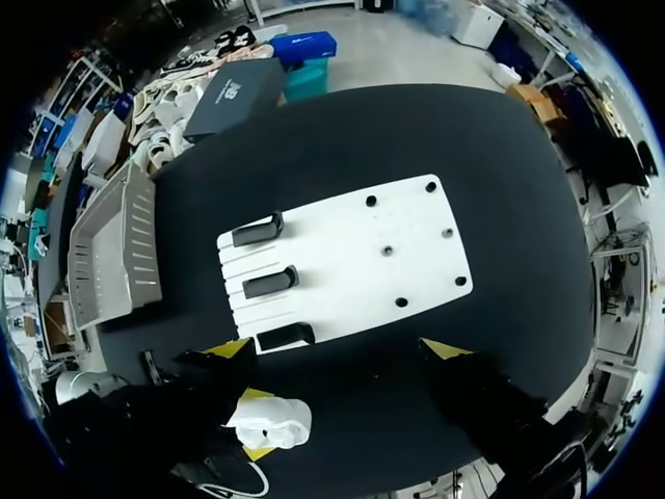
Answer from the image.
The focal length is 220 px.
> How far is the white board at column 358, row 255 from where the picture was taken? Use metres. Round it.
0.25 meters.
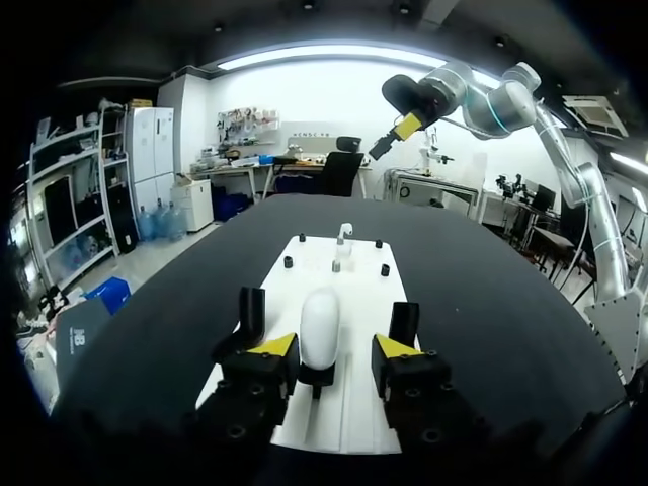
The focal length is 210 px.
> How far is the rounded white earbud case at column 319, row 328 from where the picture was taken? Use metres. Round it.
0.11 meters.
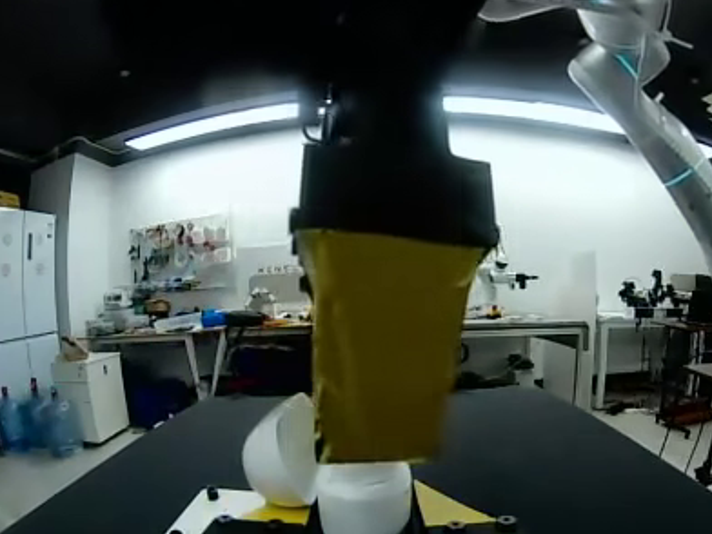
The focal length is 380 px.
> How far is the case at column 362, row 524 from where the picture was taken? Use metres. Round it.
0.09 meters.
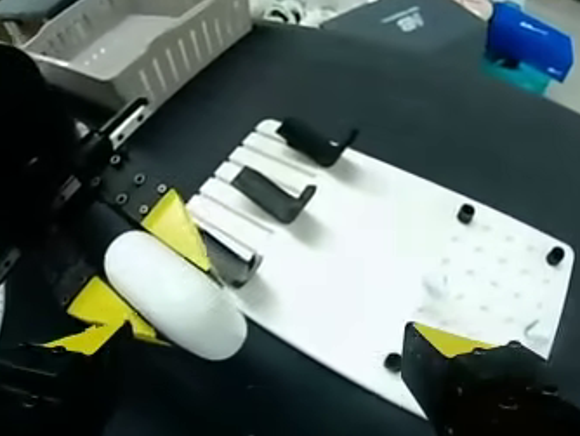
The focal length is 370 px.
> How far is the white board at column 402, row 261 from where the picture was taken? Use metres. Round it.
0.25 meters.
